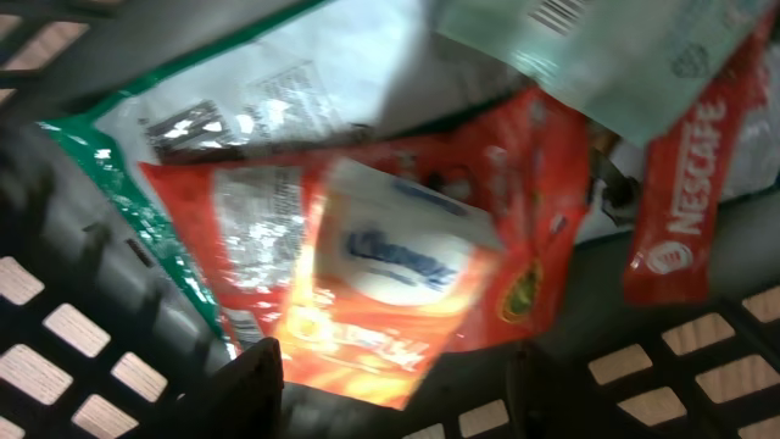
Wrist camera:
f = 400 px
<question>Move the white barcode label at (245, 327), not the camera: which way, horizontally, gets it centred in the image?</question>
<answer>Right</answer>
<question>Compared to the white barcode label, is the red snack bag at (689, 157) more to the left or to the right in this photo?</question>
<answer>Right</answer>
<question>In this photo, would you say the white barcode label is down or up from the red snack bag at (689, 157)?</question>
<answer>Down</answer>
